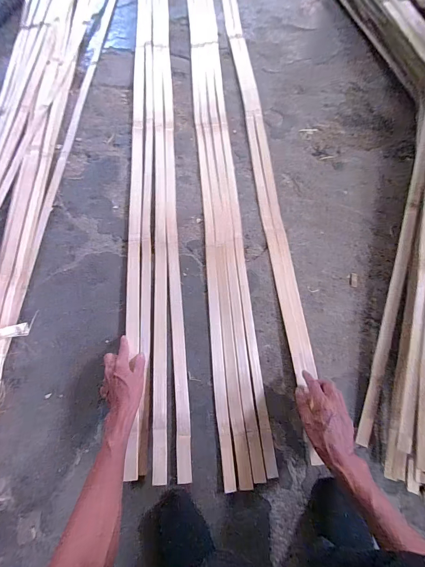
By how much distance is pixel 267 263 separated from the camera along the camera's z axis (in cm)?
68.6

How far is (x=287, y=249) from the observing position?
698mm

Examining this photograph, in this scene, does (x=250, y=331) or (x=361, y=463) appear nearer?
(x=361, y=463)

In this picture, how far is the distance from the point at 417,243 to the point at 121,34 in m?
1.21

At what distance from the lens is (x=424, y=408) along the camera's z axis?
1.661ft

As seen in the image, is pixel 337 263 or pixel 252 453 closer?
pixel 252 453

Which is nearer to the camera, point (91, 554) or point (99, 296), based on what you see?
point (91, 554)

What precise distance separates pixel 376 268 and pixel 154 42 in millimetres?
1048

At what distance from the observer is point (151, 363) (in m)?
0.59

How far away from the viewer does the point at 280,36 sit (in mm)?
990

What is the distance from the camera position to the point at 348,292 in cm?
66.1

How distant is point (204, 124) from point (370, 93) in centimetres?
53.8

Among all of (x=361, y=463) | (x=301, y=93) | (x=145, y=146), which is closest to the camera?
(x=361, y=463)

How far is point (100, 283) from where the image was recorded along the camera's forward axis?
2.164ft

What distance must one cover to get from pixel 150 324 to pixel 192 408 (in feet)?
0.64

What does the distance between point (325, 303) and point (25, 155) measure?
0.89 meters

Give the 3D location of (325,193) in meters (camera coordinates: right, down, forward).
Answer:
(0.297, -0.238, 0.767)

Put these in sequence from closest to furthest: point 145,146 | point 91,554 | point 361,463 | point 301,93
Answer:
point 91,554 < point 361,463 < point 145,146 < point 301,93

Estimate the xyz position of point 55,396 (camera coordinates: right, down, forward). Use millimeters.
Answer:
(-328, 236, 569)

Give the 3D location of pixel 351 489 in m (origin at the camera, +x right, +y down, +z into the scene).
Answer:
(0.198, 0.295, 0.410)

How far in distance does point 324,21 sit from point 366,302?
104.9 cm

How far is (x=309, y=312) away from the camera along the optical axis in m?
0.64

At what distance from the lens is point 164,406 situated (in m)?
0.54
